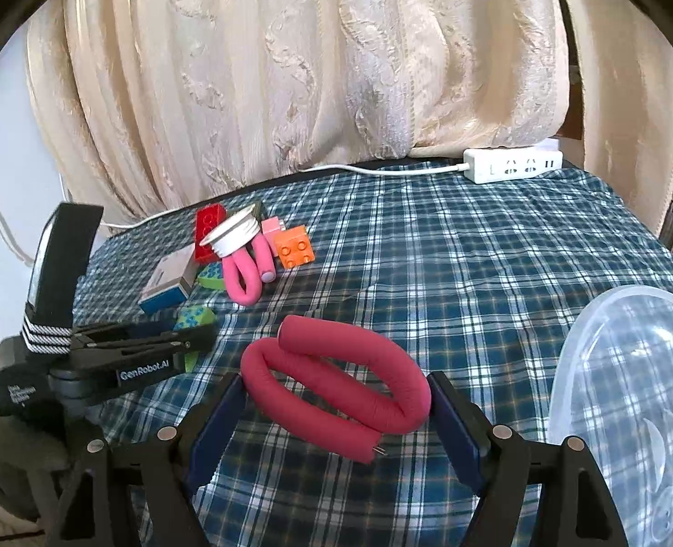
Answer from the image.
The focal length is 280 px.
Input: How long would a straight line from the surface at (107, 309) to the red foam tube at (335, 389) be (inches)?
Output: 15.9
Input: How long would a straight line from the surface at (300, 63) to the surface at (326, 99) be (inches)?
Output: 3.4
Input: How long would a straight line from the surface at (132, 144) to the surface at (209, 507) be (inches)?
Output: 25.9
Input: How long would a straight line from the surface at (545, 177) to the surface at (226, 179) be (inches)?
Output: 23.3
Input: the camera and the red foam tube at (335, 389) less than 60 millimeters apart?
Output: Nope.
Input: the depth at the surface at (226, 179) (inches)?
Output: 21.2
